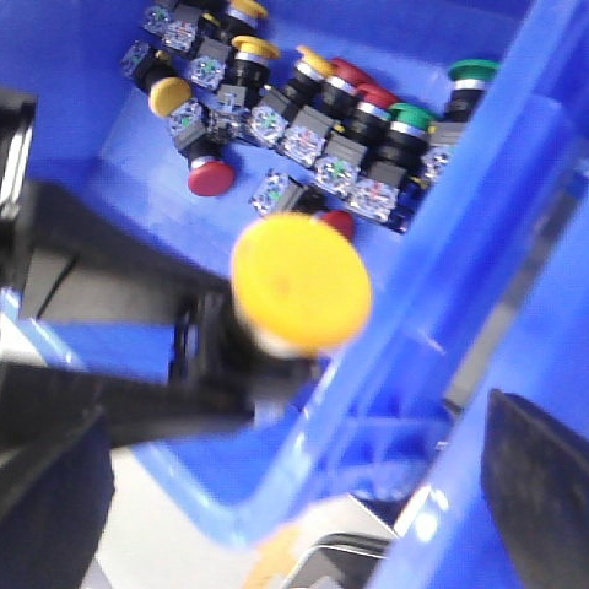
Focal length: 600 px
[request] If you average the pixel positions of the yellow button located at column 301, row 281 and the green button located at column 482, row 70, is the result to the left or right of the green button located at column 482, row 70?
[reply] left
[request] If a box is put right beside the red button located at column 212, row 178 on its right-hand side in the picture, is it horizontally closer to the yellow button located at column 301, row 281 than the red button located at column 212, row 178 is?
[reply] yes
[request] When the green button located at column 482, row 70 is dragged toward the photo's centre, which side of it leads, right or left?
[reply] left
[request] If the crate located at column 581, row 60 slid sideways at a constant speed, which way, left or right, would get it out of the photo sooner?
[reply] right
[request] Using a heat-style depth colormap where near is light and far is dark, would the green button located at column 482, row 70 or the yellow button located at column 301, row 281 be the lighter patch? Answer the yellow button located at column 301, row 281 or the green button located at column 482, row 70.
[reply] the yellow button
